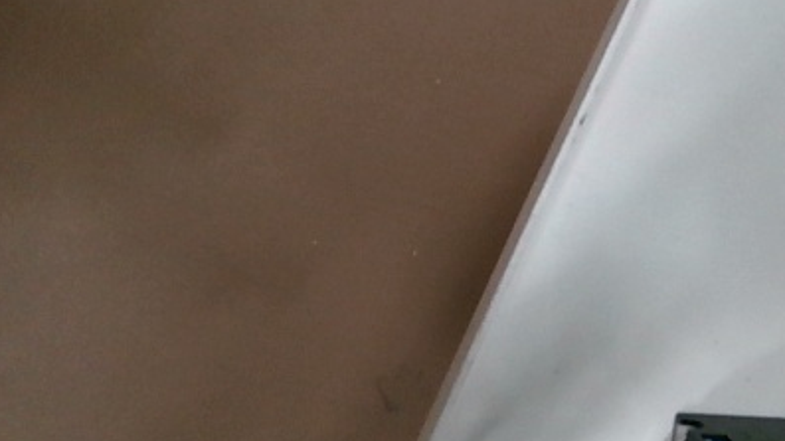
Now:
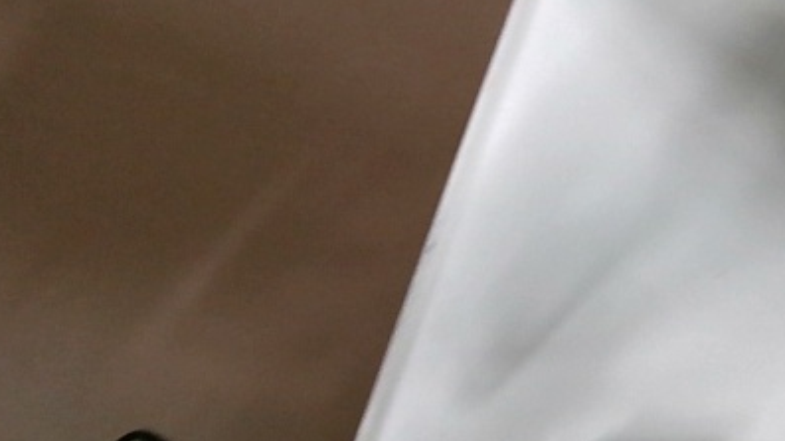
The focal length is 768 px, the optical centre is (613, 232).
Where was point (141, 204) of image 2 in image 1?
out of view
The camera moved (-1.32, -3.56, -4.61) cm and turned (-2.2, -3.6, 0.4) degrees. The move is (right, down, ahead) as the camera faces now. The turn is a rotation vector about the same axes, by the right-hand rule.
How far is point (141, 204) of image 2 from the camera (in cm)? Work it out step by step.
Match in image 1: out of view, so can't triangulate
Estimated depth: about 37.7 cm
